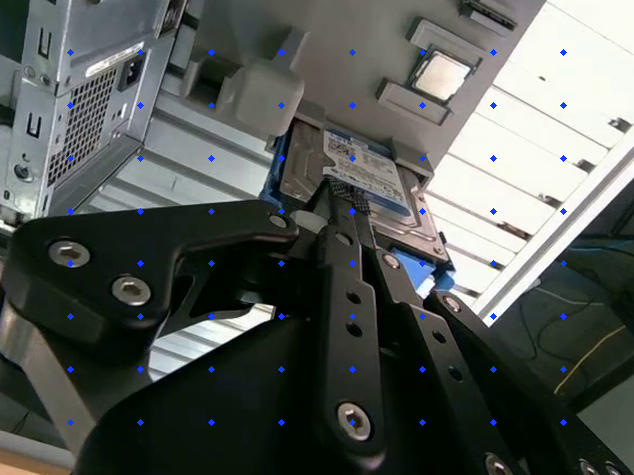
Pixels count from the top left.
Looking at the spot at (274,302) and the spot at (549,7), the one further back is the spot at (549,7).
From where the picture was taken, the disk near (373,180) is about 285 mm away.
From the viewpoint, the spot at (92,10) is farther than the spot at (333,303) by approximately 89 mm.
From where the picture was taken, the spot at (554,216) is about 404 mm away.
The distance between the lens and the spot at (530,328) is 1586 mm.
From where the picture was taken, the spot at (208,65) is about 314 mm away.
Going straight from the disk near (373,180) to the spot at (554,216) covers 219 mm.
